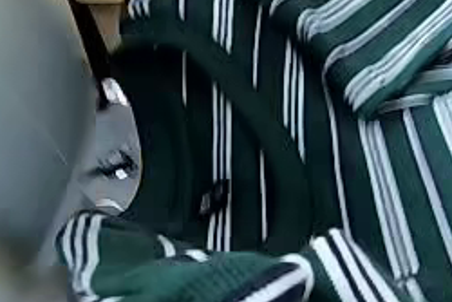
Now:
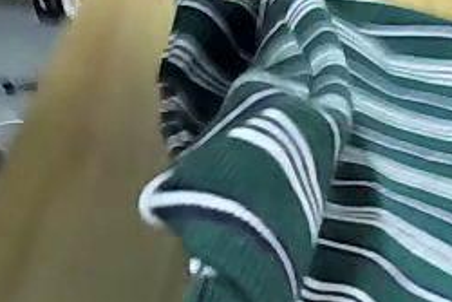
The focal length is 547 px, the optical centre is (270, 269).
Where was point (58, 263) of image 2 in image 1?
hidden
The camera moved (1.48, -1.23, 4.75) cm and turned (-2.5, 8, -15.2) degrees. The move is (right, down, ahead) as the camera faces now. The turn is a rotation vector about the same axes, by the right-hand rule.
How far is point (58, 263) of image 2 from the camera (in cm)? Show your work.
In image 1: hidden, so can't triangulate
Estimated depth ≈ 17.3 cm
